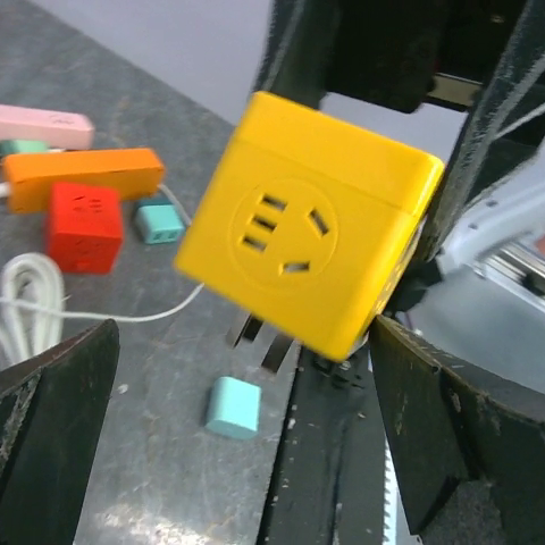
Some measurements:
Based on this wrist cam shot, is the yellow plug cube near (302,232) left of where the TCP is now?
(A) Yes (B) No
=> B
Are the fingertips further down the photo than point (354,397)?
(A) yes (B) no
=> B
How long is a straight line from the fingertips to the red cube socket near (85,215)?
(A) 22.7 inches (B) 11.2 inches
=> B
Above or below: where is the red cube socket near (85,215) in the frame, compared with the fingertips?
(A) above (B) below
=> A
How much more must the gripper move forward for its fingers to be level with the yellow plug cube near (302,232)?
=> 0.2 inches
